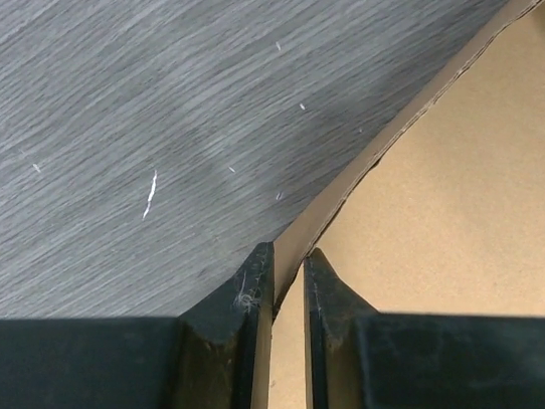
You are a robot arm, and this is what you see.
How far is the spot at (437, 104) to the spot at (474, 45)? In cm, please.

approx. 2.7 cm

In this image, is the spot at (79, 253) over 10 cm away from the camera?

yep

depth of the spot at (133, 270)
In cm, please.

approx. 20.3 cm

